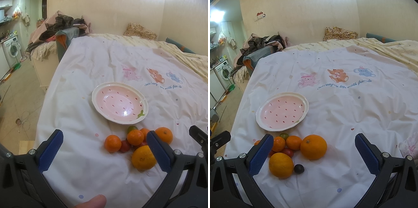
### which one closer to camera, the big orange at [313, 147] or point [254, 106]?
The big orange at [313, 147]

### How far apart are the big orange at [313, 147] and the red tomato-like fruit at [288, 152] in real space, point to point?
Approx. 73mm

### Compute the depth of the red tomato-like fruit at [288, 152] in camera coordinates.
Approx. 219mm

